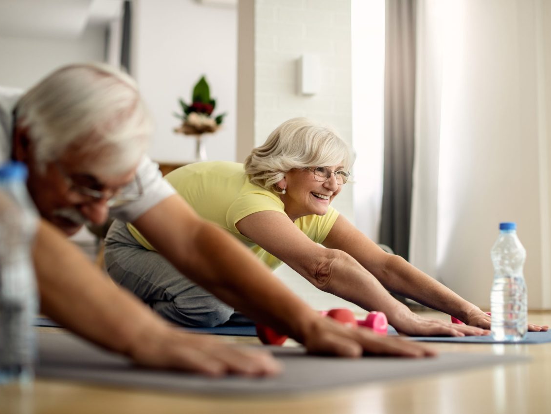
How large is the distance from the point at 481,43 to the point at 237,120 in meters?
1.66

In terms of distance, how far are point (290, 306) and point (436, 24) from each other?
4.28m

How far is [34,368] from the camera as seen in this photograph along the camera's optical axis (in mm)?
1065

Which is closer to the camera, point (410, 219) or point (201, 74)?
point (410, 219)

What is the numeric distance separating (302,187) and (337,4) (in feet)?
8.74

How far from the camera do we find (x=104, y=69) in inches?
45.1

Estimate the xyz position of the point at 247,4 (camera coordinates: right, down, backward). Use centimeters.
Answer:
(-17, -125, -457)

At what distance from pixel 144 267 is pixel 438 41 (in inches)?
133

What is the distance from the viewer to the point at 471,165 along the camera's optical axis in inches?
191

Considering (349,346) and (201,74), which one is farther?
(201,74)

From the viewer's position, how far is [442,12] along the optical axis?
16.6ft

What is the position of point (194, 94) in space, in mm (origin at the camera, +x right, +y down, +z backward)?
(-586, -817, -5368)

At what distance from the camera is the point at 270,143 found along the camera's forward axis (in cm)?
228

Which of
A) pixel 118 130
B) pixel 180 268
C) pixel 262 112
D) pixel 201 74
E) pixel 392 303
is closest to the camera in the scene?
pixel 118 130

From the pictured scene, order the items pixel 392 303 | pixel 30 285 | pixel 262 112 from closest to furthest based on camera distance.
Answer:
pixel 30 285 → pixel 392 303 → pixel 262 112

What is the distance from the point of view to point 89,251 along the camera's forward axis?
7846mm

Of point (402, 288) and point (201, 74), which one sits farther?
point (201, 74)

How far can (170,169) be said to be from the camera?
5660 millimetres

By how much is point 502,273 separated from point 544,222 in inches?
96.5

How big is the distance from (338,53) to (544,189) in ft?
4.85

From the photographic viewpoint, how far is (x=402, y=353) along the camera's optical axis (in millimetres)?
1198

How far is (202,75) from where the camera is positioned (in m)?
7.19

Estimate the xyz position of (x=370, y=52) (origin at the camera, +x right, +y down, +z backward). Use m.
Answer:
(0.68, -1.11, -5.34)
